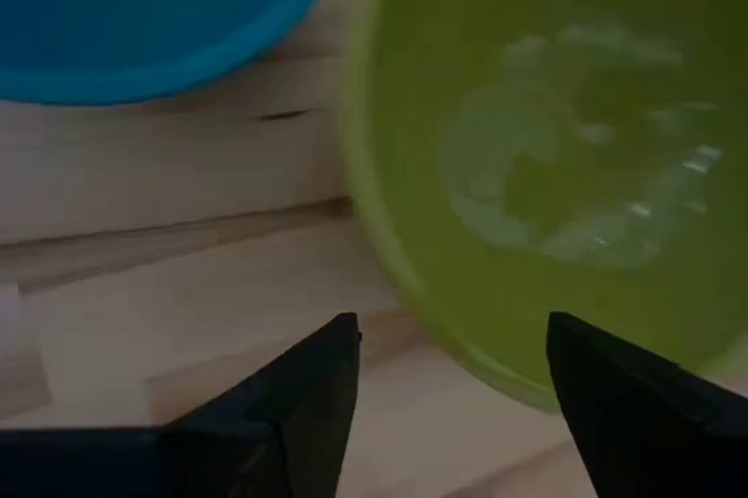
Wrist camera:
Question: Is it a move to the right to line the TCP up with the yellow-green bowl at [658, 143]?
Answer: yes

Question: I'd like the distance from the camera to the yellow-green bowl at [658, 143]. In cm, please. No need to be exact. Leave out the unit.
Answer: 20

Question: Up or down from the gripper's aim in the wrist cam: how far to the yellow-green bowl at [658, 143] in cm? No need to be exact.
Answer: 3 up

